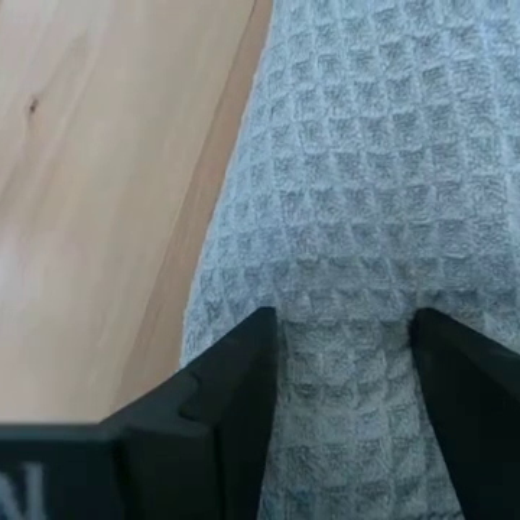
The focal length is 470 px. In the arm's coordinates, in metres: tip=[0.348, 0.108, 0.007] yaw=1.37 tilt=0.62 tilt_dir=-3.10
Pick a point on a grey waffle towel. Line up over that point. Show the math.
Grey waffle towel: pixel (402, 204)
Going straight down, the gripper lands at: (342, 342)
Error right in the image ≈ 0.014 m
Error up in the image ≈ 0.030 m
Image right, in the arm's axes = (cos(yaw), sin(yaw)) = (cos(1.37), sin(1.37)) = (0.199, 0.980)
Image up, in the arm's axes = (-sin(yaw), cos(yaw)) = (-0.980, 0.199)
Move = error right * image right + error up * image up = 0.014 * (0.199, 0.980) + 0.030 * (-0.980, 0.199) = (-0.027, 0.020) m
Target = tip + move = (0.348, 0.108) + (-0.027, 0.020) = (0.321, 0.128) m
Length of the move = sqrt((-0.027)^2 + 0.020^2) = 0.034 m
Lined up already (within 0.02 m)? 0.034 >= 0.02, so no
